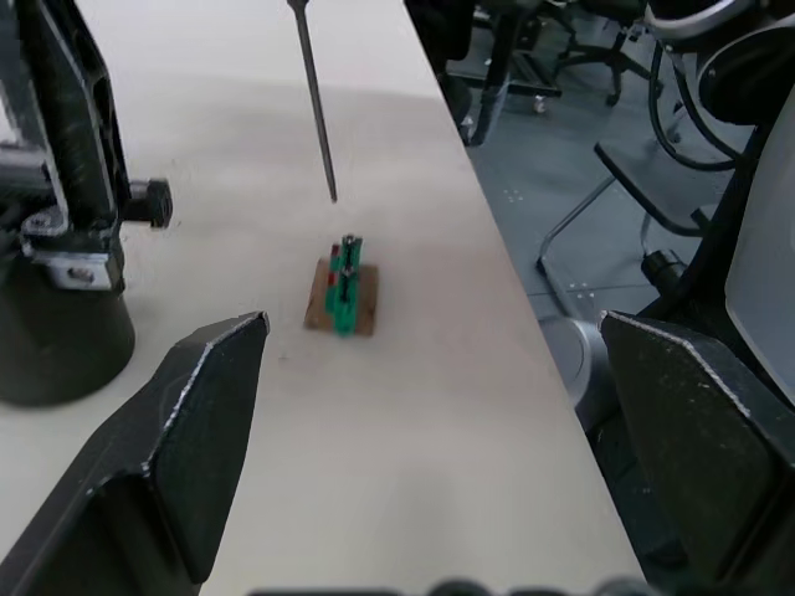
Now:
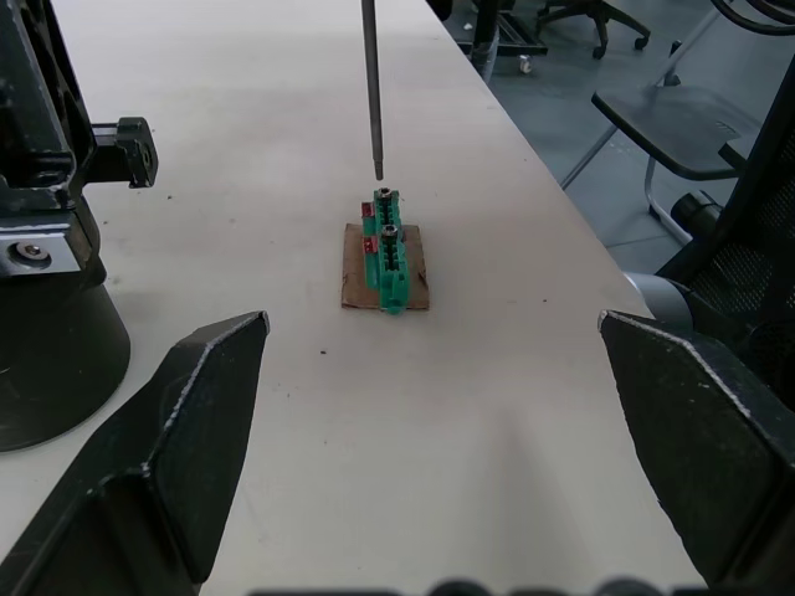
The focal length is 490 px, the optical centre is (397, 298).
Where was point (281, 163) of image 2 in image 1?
[275, 201]
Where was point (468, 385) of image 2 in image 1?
[390, 398]
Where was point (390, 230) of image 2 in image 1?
[348, 270]
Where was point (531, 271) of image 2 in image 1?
[461, 313]
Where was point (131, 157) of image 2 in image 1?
[154, 208]
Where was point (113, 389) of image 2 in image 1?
[117, 373]
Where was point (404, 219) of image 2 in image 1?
[364, 261]
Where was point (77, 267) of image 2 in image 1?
[109, 287]
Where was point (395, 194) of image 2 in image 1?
[359, 241]
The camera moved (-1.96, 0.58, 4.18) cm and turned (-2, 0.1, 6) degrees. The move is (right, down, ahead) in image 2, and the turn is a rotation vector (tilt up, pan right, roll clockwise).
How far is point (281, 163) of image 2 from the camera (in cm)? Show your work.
In image 1: (275, 201)
Lens distortion: small
With the camera's turn undone = (275, 201) rotated by (2, -0.1, -6) degrees = (263, 197)
Parallax in y = 197 − 163 = 34 px
Pixels from centre = 197 − 298 = -101 px
Depth = (focal length × move down − pixels from centre × move ahead) ÷ parallax = (490 × 0.58 − (-101) × 4.18) ÷ 34 = (284.2 − (-422.18)) ÷ 34 = 706.38 ÷ 34 = 20.8 cm
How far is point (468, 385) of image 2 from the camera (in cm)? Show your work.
In image 1: (390, 398)
Lens distortion: small
With the camera's turn undone = (390, 398) rotated by (2, -0.1, -6) degrees = (399, 381)
Parallax in x = 399 − 468 = -69 px
Pixels from centre = 399 − 397 = 2 px
Depth = (focal length × move right − pixels from centre × move ahead) ÷ parallax = (490 × (-1.96) − 2 × 4.18) ÷ (-69) = (-960.4 − 8.36) ÷ (-69) = -968.76 ÷ (-69) = 14.0 cm
